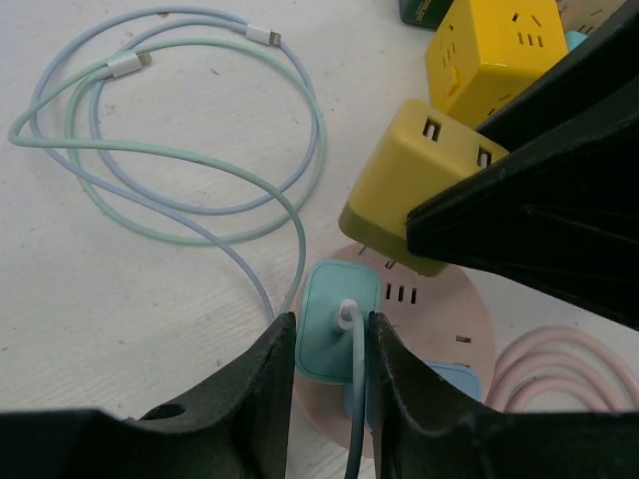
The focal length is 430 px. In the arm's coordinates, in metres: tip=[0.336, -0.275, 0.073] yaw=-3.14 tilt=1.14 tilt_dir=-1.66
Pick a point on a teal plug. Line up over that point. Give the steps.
Teal plug: at (324, 348)
Spot straight below the gripper: (334, 320)
Error right in the picture ≈ -0.003 m
Error up in the picture ≈ -0.010 m
Picture right, in the arm's axes = (cos(yaw), sin(yaw)) = (cos(-3.14), sin(-3.14)) = (-1.000, -0.002)
Picture up, in the arm's axes = (-sin(yaw), cos(yaw)) = (0.002, -1.000)
Move = error right × picture right + error up × picture up = -0.003 × (-1.000, -0.002) + (-0.010) × (0.002, -1.000) = (0.003, 0.010) m
Goal = tip + move = (0.336, -0.275) + (0.003, 0.010) = (0.339, -0.265) m
Length of the move = √(0.003² + 0.010²) = 0.010 m
Lined up before the move (within 0.02 m)? 0.010 < 0.02, so yes
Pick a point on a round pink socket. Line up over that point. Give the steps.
Round pink socket: at (440, 317)
Spot straight below the gripper: (334, 320)
Error right in the picture ≈ 0.058 m
Error up in the picture ≈ 0.009 m
Picture right, in the arm's axes = (cos(yaw), sin(yaw)) = (cos(-3.14), sin(-3.14)) = (-1.000, -0.002)
Picture up, in the arm's axes = (-sin(yaw), cos(yaw)) = (0.002, -1.000)
Move = error right × picture right + error up × picture up = 0.058 × (-1.000, -0.002) + 0.009 × (0.002, -1.000) = (-0.058, -0.009) m
Goal = tip + move = (0.336, -0.275) + (-0.058, -0.009) = (0.278, -0.284) m
Length of the move = √((-0.058)² + (-0.009)²) = 0.059 m
Lined up before the move (within 0.02 m)? 0.059 ≥ 0.02, so no
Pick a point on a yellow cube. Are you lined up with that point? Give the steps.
Yellow cube: at (498, 38)
Spot straight below the gripper: (334, 320)
Error right in the picture ≈ 0.087 m
Error up in the picture ≈ 0.152 m
Picture right, in the arm's axes = (cos(yaw), sin(yaw)) = (cos(-3.14), sin(-3.14)) = (-1.000, -0.002)
Picture up, in the arm's axes = (-sin(yaw), cos(yaw)) = (0.002, -1.000)
Move = error right × picture right + error up × picture up = 0.087 × (-1.000, -0.002) + 0.152 × (0.002, -1.000) = (-0.087, -0.152) m
Goal = tip + move = (0.336, -0.275) + (-0.087, -0.152) = (0.249, -0.427) m
Length of the move = √((-0.087)² + (-0.152)²) = 0.175 m
Lined up (within 0.02 m)? 0.175 ≥ 0.02, so no
